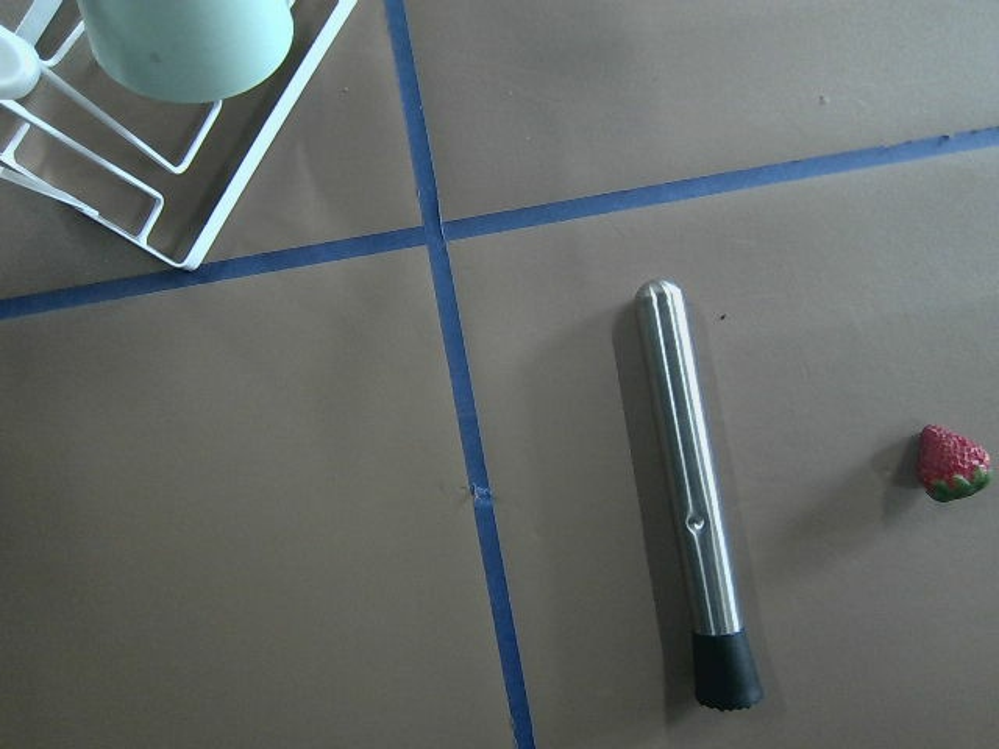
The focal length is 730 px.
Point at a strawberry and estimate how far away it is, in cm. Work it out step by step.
Position in the image: (956, 464)
Edge pixels: (954, 433), (954, 498)
Span in the image = 498 − 433 = 65 px
Physical span ≈ 3.2 cm
Depth = focal length × physical span ÷ span in the image = 730 × 3.2 ÷ 65 = 35.9 cm
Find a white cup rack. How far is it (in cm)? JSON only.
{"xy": [22, 66], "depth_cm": 20.6}
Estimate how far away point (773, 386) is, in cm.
36.7
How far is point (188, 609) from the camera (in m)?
0.363
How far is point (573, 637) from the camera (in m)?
0.366
